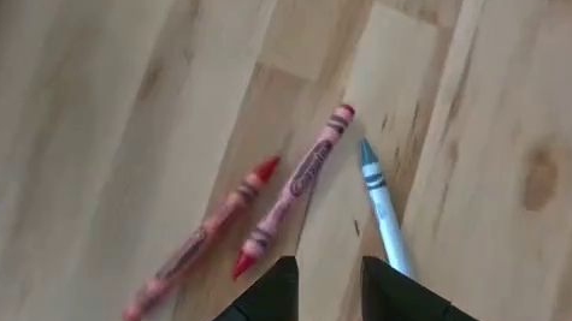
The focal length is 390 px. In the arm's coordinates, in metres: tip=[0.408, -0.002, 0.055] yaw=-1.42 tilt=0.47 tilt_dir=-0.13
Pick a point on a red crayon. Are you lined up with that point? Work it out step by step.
Red crayon: at (170, 273)
Where the gripper would land: (300, 266)
Offset right in the image ≈ -0.056 m
Offset up in the image ≈ -0.003 m
Image right, in the arm's axes = (cos(yaw), sin(yaw)) = (cos(-1.42), sin(-1.42)) = (0.150, -0.989)
Image up, in the arm's axes = (-sin(yaw), cos(yaw)) = (0.989, 0.150)
Move = offset right × image right + offset up × image up = -0.056 × (0.150, -0.989) + (-0.003) × (0.989, 0.150) = (-0.011, 0.055) m
New position = tip + move = (0.408, -0.002) + (-0.011, 0.055) = (0.397, 0.053) m
Length of the move = √((-0.011)² + 0.055²) = 0.056 m
Lined up (within 0.02 m)? 0.056 ≥ 0.02, so no
